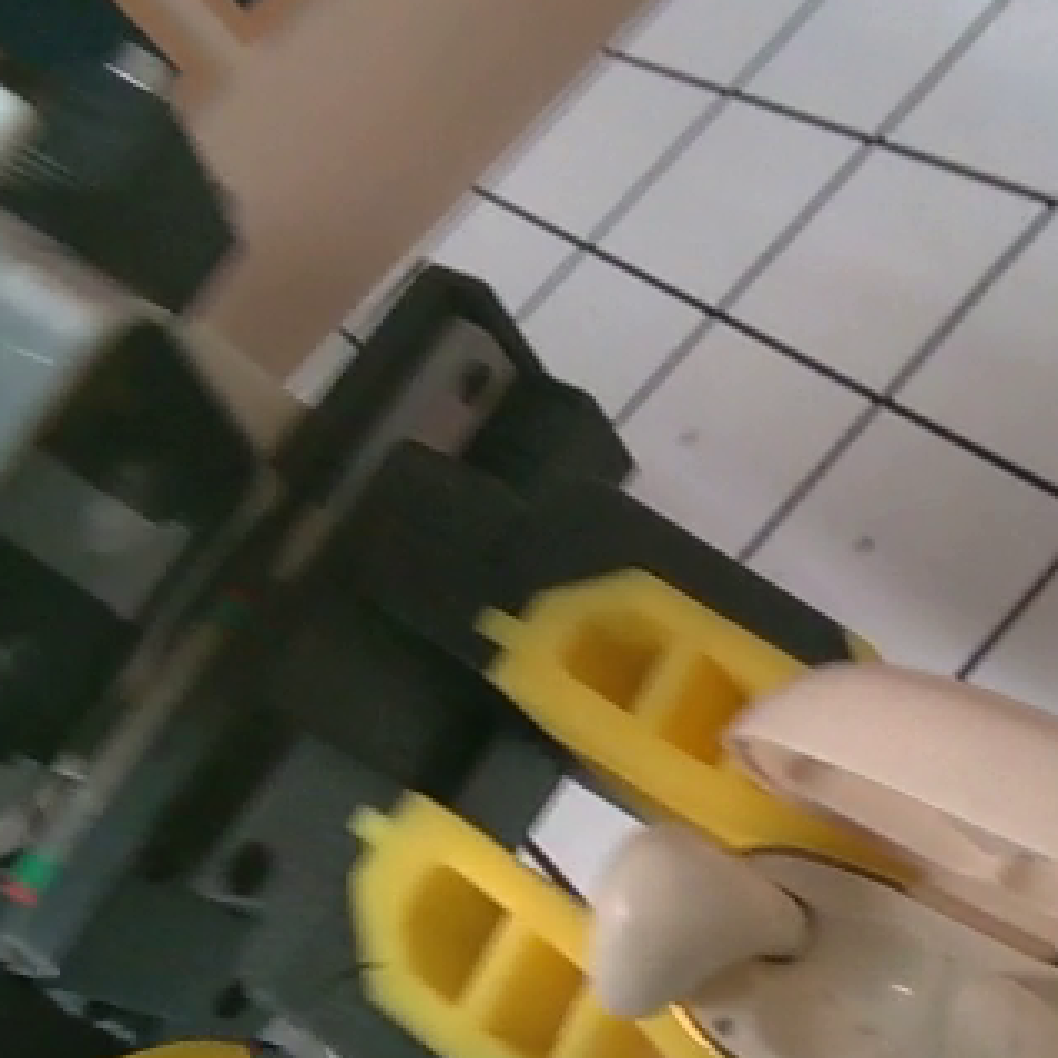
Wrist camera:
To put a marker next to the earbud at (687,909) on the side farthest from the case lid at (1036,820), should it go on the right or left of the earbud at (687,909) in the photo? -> left
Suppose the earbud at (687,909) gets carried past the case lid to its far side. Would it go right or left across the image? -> right
